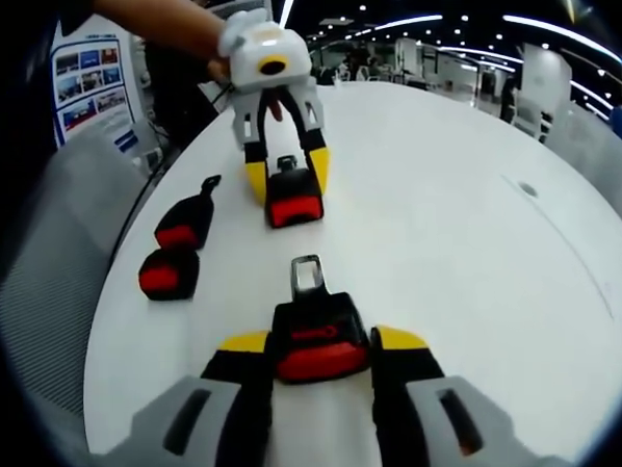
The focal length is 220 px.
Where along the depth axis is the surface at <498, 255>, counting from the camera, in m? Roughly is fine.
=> Relative to the camera, the surface at <498, 255> sits at a depth of 0.15m.
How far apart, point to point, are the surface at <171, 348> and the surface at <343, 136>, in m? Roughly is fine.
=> The Euclidean distance from the surface at <171, 348> to the surface at <343, 136> measures 0.40m.
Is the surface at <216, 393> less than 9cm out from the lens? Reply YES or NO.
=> YES.
